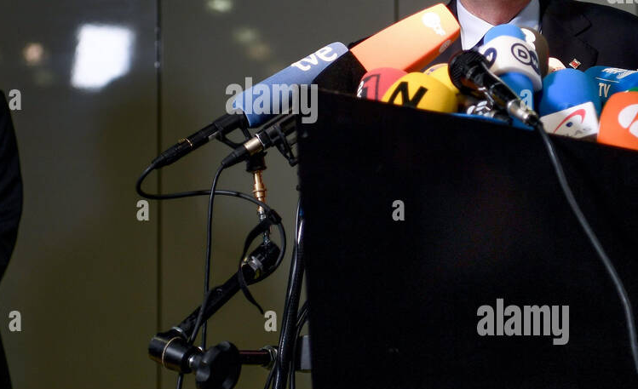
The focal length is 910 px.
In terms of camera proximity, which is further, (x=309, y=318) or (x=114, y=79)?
(x=114, y=79)

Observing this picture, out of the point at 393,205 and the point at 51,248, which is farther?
the point at 51,248

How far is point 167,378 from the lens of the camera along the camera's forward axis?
3.54m

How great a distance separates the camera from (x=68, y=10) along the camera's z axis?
3.49m

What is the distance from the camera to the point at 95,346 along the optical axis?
3494 mm

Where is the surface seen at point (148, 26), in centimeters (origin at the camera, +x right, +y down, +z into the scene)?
(-67, -66, 352)

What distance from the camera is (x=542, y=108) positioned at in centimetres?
123

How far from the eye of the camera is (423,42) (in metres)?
1.33

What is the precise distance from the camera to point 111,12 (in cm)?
350

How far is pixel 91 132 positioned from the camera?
11.5ft

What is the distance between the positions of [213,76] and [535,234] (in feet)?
8.95

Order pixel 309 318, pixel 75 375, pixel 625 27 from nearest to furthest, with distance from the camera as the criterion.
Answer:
pixel 309 318 → pixel 625 27 → pixel 75 375

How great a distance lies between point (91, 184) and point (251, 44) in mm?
829

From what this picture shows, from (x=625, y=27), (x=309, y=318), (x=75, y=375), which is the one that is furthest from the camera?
(x=75, y=375)

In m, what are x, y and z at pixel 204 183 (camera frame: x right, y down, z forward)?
(-0.44, -0.04, 3.50)

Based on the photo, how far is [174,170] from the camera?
3.52 metres

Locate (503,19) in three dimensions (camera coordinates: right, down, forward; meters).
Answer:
(0.39, -0.37, 1.95)

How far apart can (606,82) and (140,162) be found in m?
2.39

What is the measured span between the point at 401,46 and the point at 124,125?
2351mm

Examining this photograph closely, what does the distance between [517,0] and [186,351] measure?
1.10 m

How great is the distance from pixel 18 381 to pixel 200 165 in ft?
3.52

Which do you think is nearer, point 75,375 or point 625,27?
point 625,27

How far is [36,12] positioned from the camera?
3.49 metres
